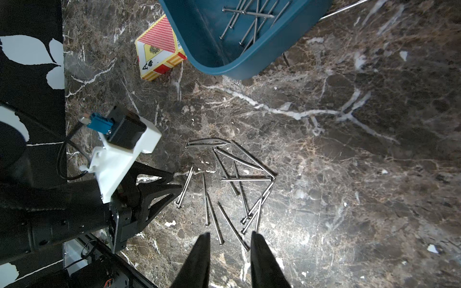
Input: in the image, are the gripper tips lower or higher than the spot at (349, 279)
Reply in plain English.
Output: In the image, the gripper tips appear higher than the spot at (349, 279).
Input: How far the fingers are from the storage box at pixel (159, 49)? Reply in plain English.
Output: The Euclidean distance from the gripper fingertips to the storage box at pixel (159, 49) is 277 millimeters.
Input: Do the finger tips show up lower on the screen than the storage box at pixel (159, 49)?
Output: Yes.
